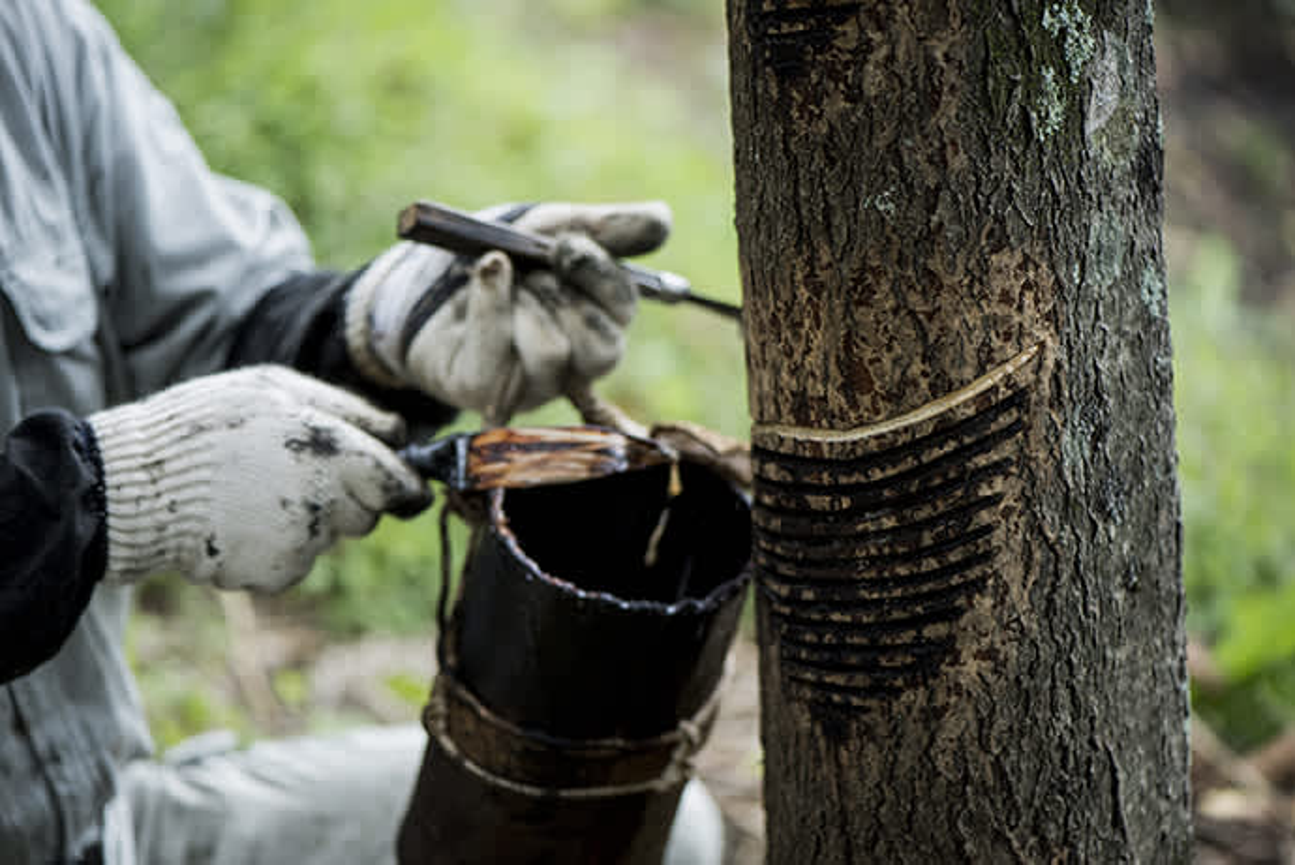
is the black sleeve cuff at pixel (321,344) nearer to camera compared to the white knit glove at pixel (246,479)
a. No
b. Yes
a
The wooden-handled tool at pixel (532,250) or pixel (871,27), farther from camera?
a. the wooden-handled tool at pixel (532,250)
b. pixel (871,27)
a
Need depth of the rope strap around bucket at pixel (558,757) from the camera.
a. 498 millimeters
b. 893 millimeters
b
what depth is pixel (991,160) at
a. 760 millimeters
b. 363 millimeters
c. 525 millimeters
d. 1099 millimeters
a
